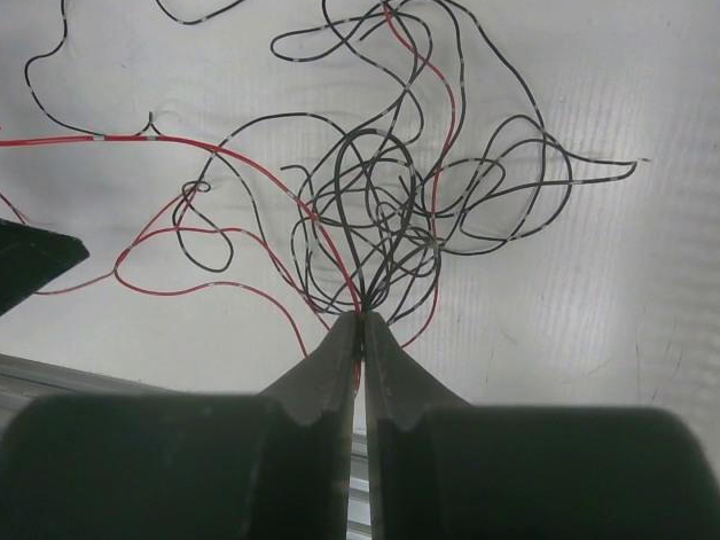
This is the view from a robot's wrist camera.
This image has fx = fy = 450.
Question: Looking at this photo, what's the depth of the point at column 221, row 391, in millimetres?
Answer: 332 mm.

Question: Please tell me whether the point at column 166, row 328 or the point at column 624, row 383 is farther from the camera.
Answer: The point at column 166, row 328.

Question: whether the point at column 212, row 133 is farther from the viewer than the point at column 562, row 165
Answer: Yes.

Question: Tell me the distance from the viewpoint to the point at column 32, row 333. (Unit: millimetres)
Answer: 370 mm.

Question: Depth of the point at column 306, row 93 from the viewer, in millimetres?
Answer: 250 mm.

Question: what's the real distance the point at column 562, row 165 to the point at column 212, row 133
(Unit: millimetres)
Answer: 202 mm.

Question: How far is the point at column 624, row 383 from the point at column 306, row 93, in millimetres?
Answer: 239 mm.

